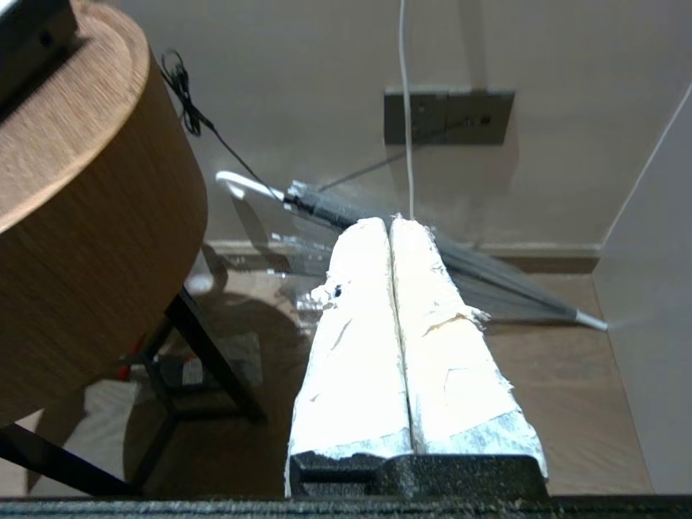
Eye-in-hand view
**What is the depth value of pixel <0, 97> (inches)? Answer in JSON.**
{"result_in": 13.2}

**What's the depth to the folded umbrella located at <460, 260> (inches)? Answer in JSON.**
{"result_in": 29.9}

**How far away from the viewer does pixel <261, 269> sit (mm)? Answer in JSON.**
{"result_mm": 949}

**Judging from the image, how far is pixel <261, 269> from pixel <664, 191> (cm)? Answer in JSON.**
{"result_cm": 70.0}

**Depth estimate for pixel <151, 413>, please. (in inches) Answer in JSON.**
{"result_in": 31.1}

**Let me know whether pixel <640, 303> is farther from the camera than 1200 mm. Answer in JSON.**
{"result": false}

